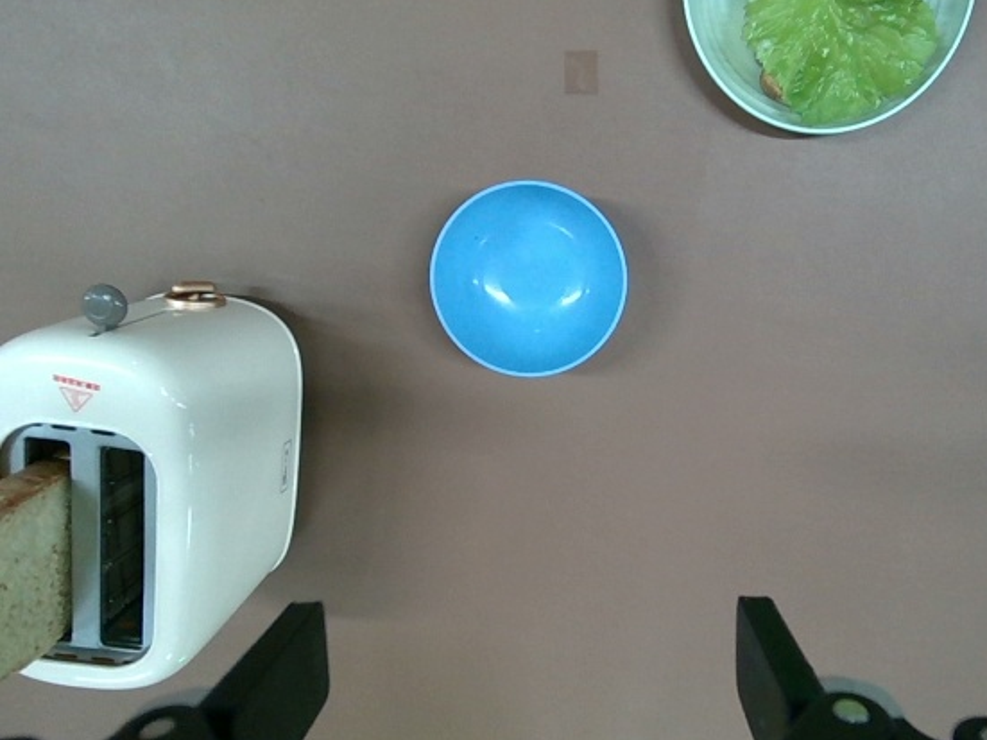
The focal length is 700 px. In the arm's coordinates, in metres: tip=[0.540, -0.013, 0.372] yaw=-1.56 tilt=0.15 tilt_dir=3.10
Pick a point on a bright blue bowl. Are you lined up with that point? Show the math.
Bright blue bowl: at (527, 262)
Where the gripper would land: (567, 321)
Offset right in the picture ≈ -0.029 m
Offset up in the picture ≈ 0.043 m
Picture right, in the arm's axes = (cos(yaw), sin(yaw)) = (cos(-1.56), sin(-1.56)) = (0.011, -1.000)
Picture up, in the arm's axes = (-sin(yaw), cos(yaw)) = (1.000, 0.011)
Move = offset right × picture right + offset up × picture up = -0.029 × (0.011, -1.000) + 0.043 × (1.000, 0.011) = (0.043, 0.029) m
Goal = tip + move = (0.540, -0.013) + (0.043, 0.029) = (0.583, 0.016) m
Length of the move = √(0.043² + 0.029²) = 0.052 m
Lined up (within 0.02 m)? 0.052 ≥ 0.02, so no
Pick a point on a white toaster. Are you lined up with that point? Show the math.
White toaster: at (169, 404)
Where the gripper would land: (567, 321)
Offset right in the picture ≈ -0.221 m
Offset up in the picture ≈ -0.016 m
Picture right, in the arm's axes = (cos(yaw), sin(yaw)) = (cos(-1.56), sin(-1.56)) = (0.011, -1.000)
Picture up, in the arm's axes = (-sin(yaw), cos(yaw)) = (1.000, 0.011)
Move = offset right × picture right + offset up × picture up = -0.221 × (0.011, -1.000) + (-0.016) × (1.000, 0.011) = (-0.018, 0.221) m
Goal = tip + move = (0.540, -0.013) + (-0.018, 0.221) = (0.522, 0.208) m
Length of the move = √((-0.018)² + 0.221²) = 0.222 m
Lined up (within 0.02 m)? 0.222 ≥ 0.02, so no
